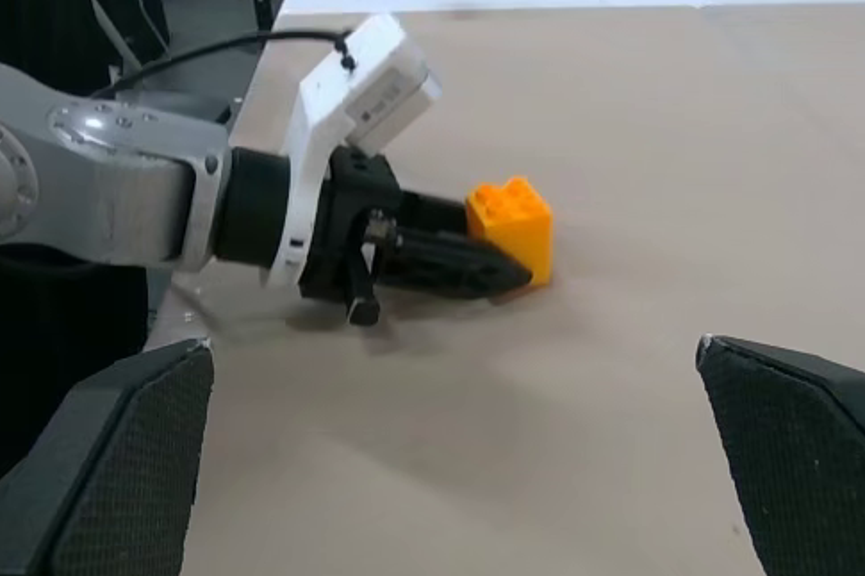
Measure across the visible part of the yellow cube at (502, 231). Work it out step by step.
Real span ~ 3.5 cm
Endpoints: (469, 231), (551, 231)
Span in pixels = 551 - 469 = 82 px
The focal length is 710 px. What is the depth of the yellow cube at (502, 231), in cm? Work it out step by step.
Depth = focal length * real span / span in pixels = 710 * 3.5 / 82 = 30.3 cm
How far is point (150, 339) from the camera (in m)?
0.30
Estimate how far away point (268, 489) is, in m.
0.24
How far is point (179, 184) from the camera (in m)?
0.25
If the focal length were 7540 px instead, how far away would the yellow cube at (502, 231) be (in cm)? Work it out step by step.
Depth = focal length * real span / span in pixels = 7540 * 3.5 / 82 = 321.8 cm
